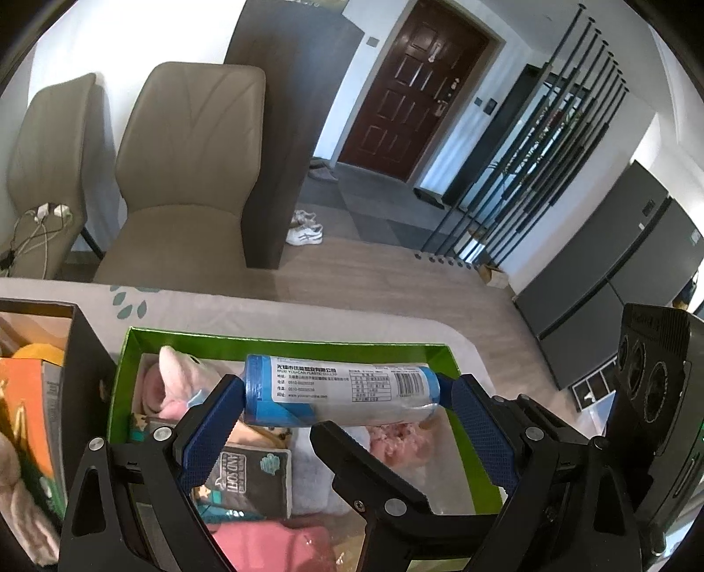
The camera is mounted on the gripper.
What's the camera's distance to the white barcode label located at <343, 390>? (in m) 0.117 meters
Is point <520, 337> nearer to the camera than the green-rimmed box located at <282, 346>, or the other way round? the green-rimmed box located at <282, 346>
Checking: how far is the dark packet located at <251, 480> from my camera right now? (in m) 0.136 meters
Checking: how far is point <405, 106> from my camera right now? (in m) 2.096 meters
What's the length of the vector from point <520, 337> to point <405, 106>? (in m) 2.312 meters
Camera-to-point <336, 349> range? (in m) 0.214 meters
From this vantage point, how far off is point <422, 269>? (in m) 1.788 meters
